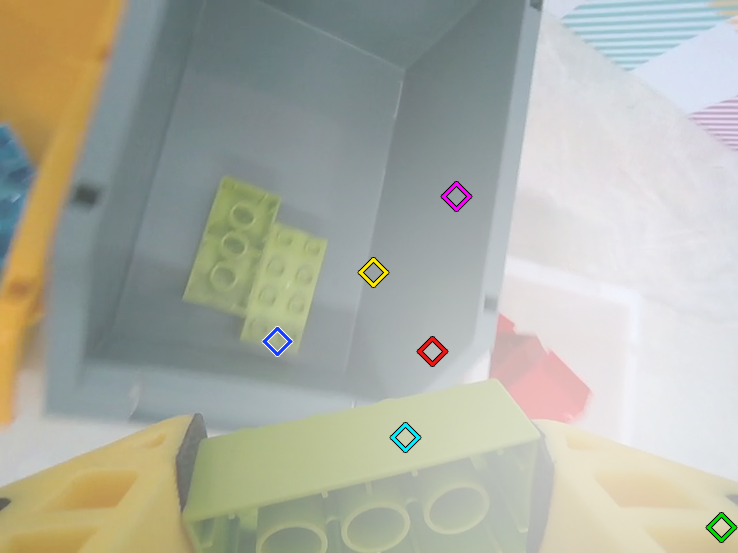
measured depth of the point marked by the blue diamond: 9.4 in
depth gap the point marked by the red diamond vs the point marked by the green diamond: 5.9 in
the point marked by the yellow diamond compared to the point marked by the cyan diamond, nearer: the point marked by the cyan diamond
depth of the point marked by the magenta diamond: 8.5 in
